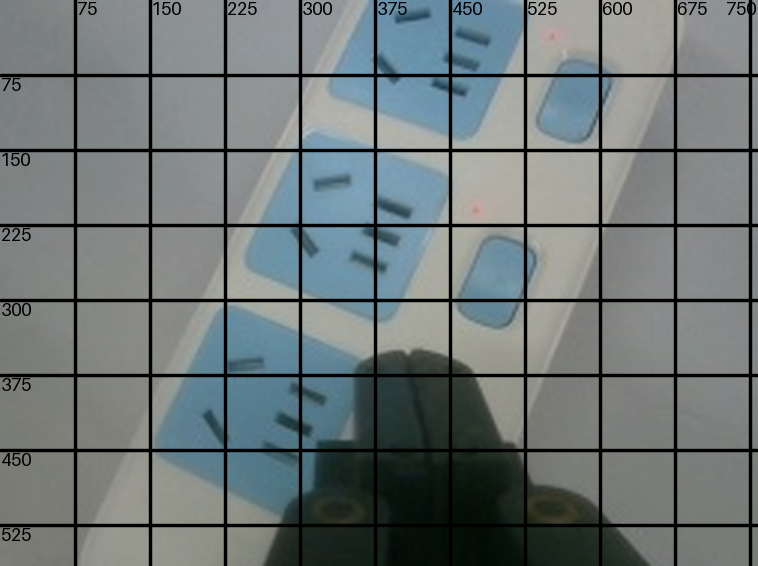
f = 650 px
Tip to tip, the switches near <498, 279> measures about 1.9 centimeters.
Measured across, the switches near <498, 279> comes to 1.1 centimeters.
